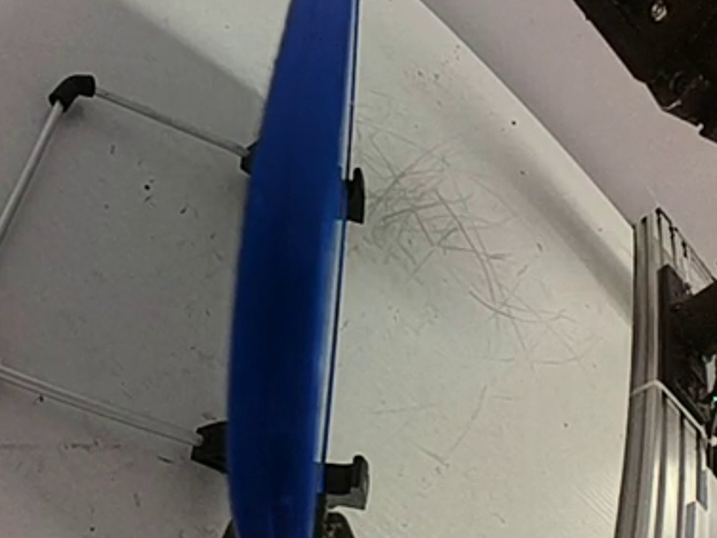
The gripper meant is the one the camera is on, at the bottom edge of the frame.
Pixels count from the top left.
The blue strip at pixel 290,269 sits 2.5 inches from the gripper's fingertips.
